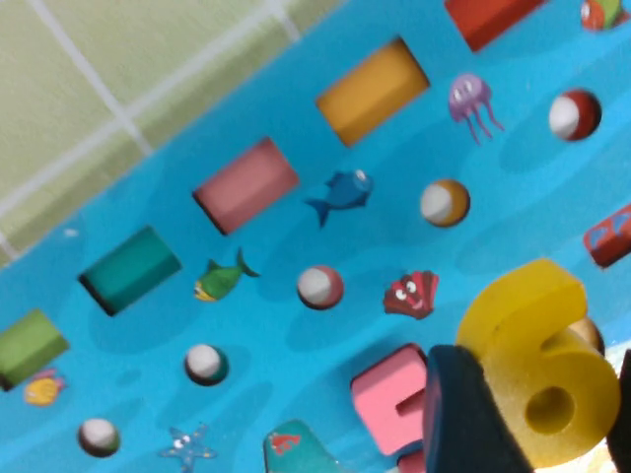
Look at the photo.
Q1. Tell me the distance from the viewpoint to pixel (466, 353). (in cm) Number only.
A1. 11.0

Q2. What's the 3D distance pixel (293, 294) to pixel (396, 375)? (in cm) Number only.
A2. 3.2

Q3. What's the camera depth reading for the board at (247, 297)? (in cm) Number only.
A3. 14.8

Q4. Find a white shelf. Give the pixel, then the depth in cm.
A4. No white shelf visible

